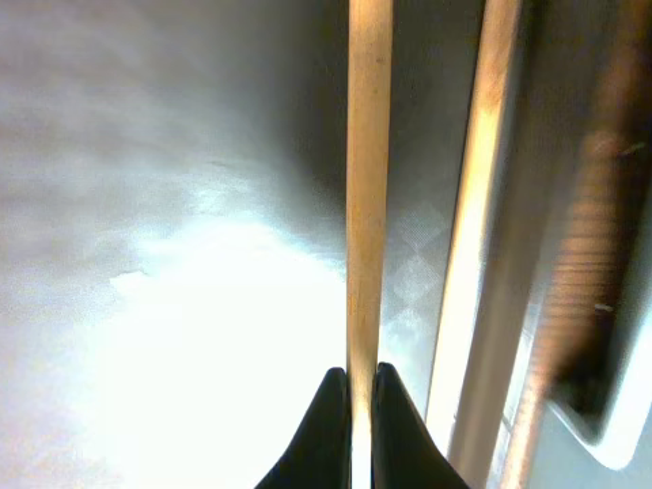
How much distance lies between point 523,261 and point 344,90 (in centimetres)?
7.1

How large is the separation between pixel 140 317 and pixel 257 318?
0.120 feet

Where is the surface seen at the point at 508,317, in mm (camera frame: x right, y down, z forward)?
(57, 22, 133)

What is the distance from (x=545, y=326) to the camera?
0.133 m

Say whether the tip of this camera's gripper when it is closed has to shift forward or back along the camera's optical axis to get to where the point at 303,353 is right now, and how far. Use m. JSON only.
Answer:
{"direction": "forward", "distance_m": 0.048}

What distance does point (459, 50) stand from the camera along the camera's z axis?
0.371 feet

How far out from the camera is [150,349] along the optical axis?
0.145m

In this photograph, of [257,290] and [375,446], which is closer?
[375,446]

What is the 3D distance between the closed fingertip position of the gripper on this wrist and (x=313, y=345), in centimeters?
4.8

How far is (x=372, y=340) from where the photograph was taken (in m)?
0.086

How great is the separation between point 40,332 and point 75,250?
1.25 inches

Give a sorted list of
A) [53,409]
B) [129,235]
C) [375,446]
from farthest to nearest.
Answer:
[53,409]
[129,235]
[375,446]

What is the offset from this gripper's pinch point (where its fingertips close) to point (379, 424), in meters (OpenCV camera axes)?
(0.003, -0.005, -0.023)

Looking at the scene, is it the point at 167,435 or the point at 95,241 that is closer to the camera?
the point at 95,241

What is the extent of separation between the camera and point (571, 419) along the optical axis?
134 mm

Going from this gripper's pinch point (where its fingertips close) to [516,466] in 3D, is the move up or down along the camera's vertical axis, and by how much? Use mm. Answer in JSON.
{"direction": "down", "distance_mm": 44}

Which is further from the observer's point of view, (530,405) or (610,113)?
(530,405)

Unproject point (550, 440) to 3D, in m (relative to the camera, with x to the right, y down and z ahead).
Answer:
(0.074, 0.064, 0.140)

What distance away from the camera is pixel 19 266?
137mm

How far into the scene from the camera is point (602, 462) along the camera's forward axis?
116 mm

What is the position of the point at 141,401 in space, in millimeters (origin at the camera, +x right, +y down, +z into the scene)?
(-61, 53, 151)

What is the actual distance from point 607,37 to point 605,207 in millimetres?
45

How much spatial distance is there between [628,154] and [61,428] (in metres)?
0.199

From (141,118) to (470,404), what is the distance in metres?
0.133

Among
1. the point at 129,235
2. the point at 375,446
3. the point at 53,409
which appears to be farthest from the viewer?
the point at 53,409

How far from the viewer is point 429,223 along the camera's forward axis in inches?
5.01

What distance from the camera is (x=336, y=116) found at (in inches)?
4.73
